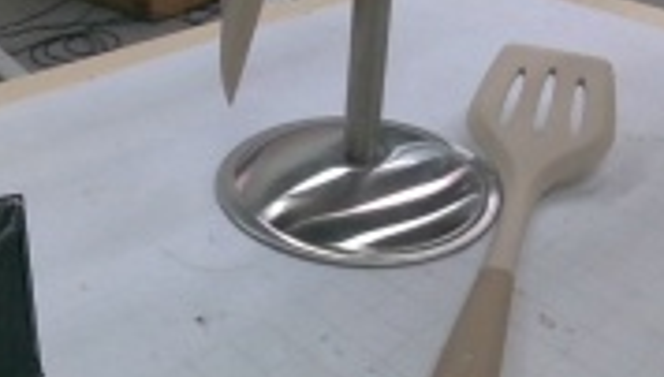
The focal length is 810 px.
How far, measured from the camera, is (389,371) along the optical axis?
1.046ft

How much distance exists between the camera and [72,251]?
374 millimetres

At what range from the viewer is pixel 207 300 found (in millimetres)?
349

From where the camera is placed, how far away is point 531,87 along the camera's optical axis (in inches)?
18.49

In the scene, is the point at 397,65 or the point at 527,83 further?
the point at 397,65

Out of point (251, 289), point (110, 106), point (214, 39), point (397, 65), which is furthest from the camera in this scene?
point (214, 39)

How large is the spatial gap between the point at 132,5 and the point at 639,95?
2.103 meters

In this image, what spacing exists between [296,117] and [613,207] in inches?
7.48

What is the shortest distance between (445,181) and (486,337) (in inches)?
5.15

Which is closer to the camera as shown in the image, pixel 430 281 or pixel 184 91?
pixel 430 281

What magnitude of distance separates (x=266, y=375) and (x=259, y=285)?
0.184 feet

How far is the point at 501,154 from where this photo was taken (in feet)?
1.450

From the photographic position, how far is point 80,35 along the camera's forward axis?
2306 millimetres

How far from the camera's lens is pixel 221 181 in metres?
0.426

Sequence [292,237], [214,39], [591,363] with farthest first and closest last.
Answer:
[214,39]
[292,237]
[591,363]

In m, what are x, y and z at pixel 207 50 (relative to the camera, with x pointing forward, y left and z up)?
(0.580, 0.091, 0.099)

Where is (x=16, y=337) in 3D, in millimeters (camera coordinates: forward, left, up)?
(86, 34, -16)

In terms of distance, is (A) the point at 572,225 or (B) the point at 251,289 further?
(A) the point at 572,225

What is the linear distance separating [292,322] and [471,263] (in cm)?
9.5

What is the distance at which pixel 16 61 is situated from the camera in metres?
2.133

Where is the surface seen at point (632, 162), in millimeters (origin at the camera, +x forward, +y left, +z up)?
(471, -169, 15)

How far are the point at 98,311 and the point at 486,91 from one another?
0.252 meters

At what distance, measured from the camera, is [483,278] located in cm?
35.2
